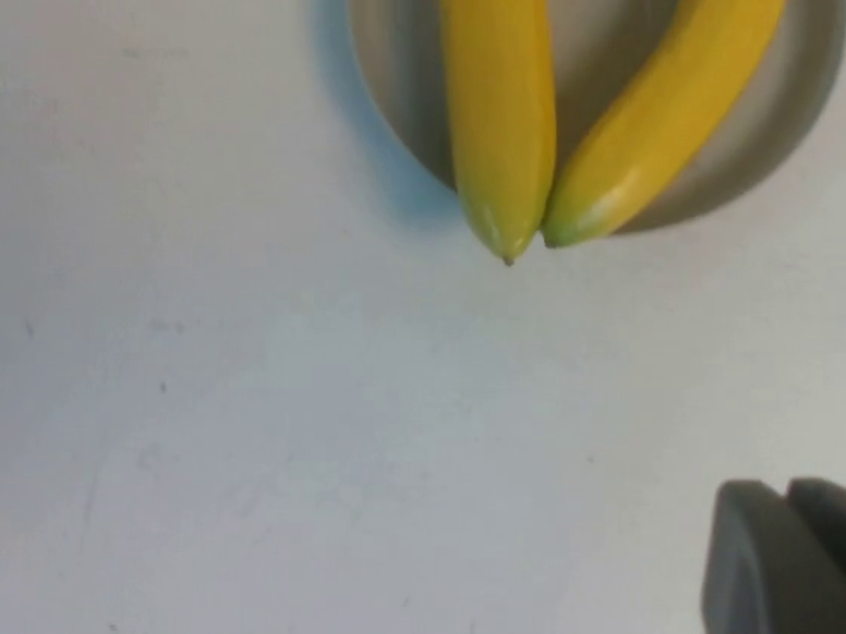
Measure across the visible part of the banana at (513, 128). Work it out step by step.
Actual size ≈ 3.6 cm
Opposite edges: (450, 134), (554, 125)
Size in the image = √((554 − 450)² + (134 − 125)²) = 104 px
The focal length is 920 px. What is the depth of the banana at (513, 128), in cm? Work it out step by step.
Distance = focal length × actual size / size in the image = 920 × 3.6 / 104 = 31.8 cm
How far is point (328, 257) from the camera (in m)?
0.368
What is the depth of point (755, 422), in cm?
36.3
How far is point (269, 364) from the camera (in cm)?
36.4
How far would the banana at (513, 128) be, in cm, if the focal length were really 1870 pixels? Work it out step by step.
Distance = focal length × actual size / size in the image = 1870 × 3.6 / 104 = 64.7 cm
